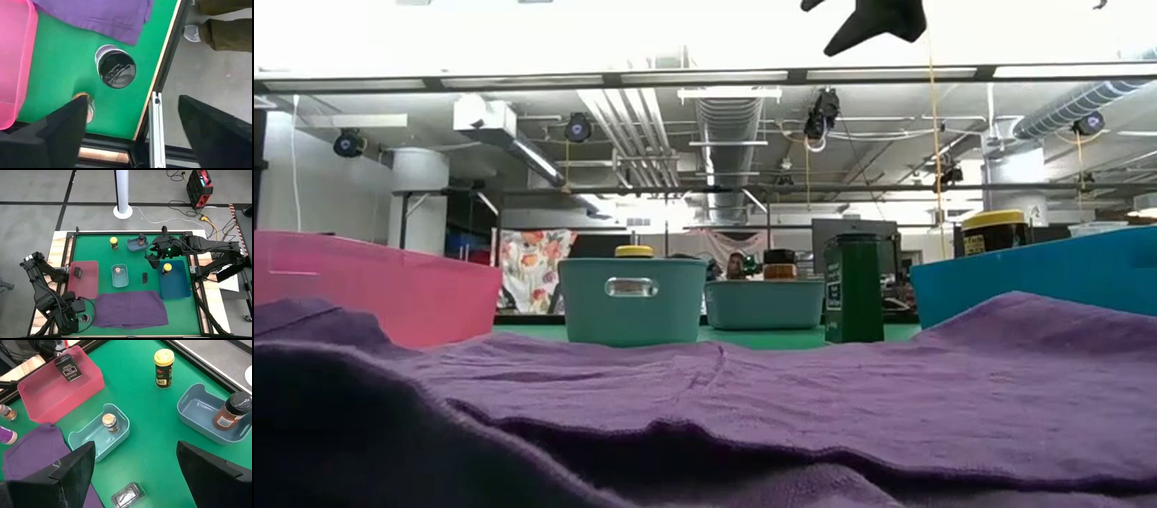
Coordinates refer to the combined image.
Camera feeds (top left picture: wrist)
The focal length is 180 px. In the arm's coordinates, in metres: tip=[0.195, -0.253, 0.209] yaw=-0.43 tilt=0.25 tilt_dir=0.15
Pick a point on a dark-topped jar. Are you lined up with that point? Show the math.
Dark-topped jar: pixel (116, 69)
Going straight down, the gripper lands at: (110, 71)
Offset right in the picture: about 0.008 m
Offset up in the picture: about 0.002 m
Picture right, in the arm's axes = (cos(yaw), sin(yaw)) = (cos(-0.43), sin(-0.43)) = (0.909, -0.417)
Picture up, in the arm's axes = (-sin(yaw), cos(yaw)) = (0.417, 0.909)
Move = offset right * picture right + offset up * picture up = 0.008 * (0.909, -0.417) + 0.002 * (0.417, 0.909) = (0.008, -0.002) m
Goal = tip + move = (0.195, -0.253) + (0.008, -0.002) = (0.203, -0.255) m
Length of the move = sqrt(0.008^2 + (-0.002)^2) = 0.008 m
Lined up (within 0.02 m)? 0.008 < 0.02, so yes
